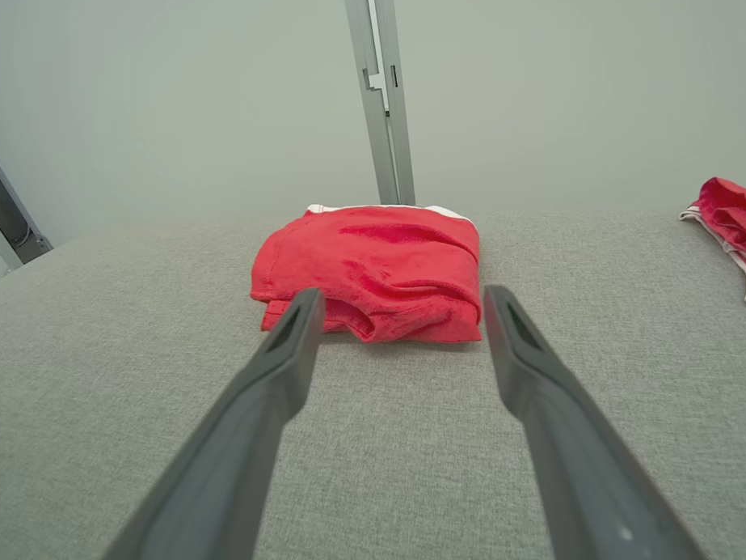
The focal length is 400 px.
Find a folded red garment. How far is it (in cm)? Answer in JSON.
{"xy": [373, 261], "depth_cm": 28.2}
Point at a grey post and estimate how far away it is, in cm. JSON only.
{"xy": [373, 95], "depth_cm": 72.6}
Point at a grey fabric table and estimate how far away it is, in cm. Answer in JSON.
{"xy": [34, 399], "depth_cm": 28.9}
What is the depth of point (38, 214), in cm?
107.3
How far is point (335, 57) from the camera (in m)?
0.704
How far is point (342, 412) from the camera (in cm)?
23.6
